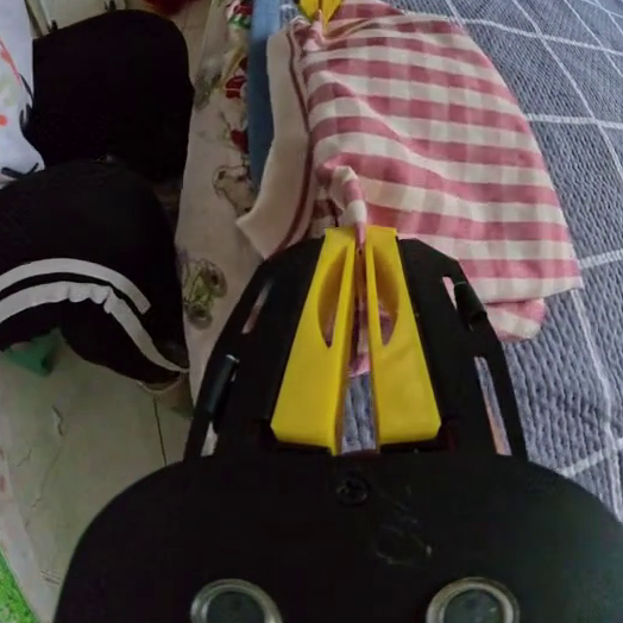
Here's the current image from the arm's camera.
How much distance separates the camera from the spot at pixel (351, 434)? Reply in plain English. The range from the camera to the spot at pixel (351, 434) is 210 millimetres.
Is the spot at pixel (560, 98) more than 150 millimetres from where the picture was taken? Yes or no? Yes.
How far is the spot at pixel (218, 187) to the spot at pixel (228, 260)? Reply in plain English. As the crow flies, the spot at pixel (218, 187) to the spot at pixel (228, 260) is 67 millimetres.
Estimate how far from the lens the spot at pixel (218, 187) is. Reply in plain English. Measured from the camera, the spot at pixel (218, 187) is 264 millimetres away.
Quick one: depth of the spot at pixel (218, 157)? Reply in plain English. Looking through the camera, the spot at pixel (218, 157) is about 269 millimetres away.
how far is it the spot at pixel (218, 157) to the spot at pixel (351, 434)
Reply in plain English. From the spot at pixel (218, 157) to the spot at pixel (351, 434) it is 243 millimetres.
